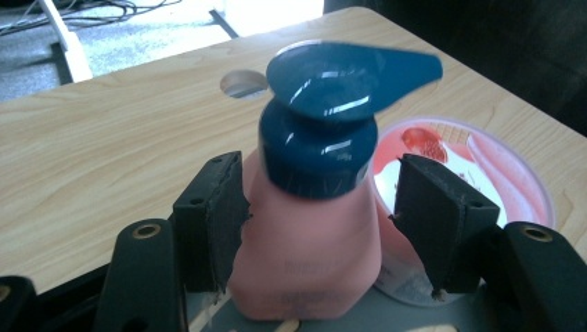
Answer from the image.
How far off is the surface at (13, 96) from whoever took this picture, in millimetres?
1145 millimetres
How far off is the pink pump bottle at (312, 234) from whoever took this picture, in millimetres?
111 millimetres
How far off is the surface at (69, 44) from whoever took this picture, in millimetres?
1331 millimetres
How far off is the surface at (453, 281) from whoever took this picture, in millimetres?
79 millimetres
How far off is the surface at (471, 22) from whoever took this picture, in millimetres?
1077 millimetres
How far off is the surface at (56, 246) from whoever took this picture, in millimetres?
192 millimetres
